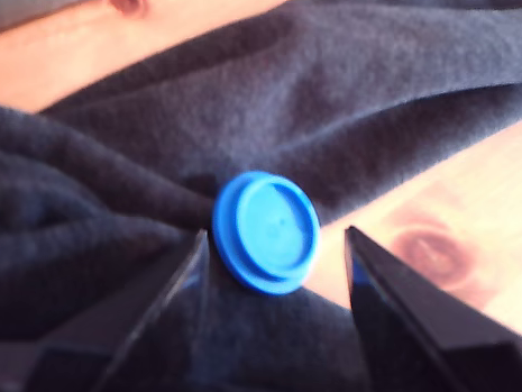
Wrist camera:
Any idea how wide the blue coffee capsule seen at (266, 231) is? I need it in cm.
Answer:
roughly 3.1 centimeters
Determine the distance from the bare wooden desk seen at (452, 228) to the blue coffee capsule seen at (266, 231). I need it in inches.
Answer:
It comes to 3.2 inches.
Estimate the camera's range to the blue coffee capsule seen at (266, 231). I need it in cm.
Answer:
13.9 centimeters, roughly.
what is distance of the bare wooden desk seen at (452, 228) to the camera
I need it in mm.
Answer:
184 millimeters from the camera.
